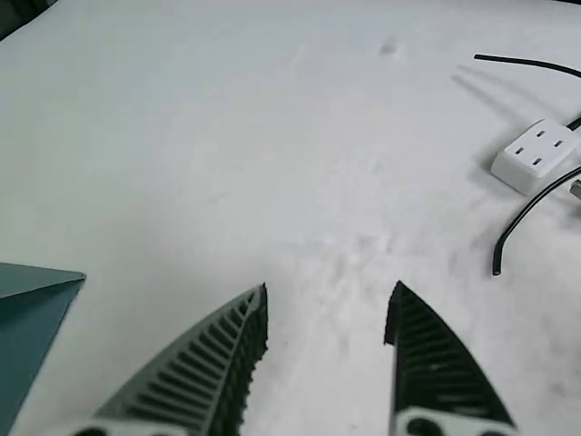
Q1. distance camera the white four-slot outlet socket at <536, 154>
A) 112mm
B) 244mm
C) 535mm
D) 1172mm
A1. B

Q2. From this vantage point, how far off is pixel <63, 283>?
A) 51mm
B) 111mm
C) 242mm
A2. C

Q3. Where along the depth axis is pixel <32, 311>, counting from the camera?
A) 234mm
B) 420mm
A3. A

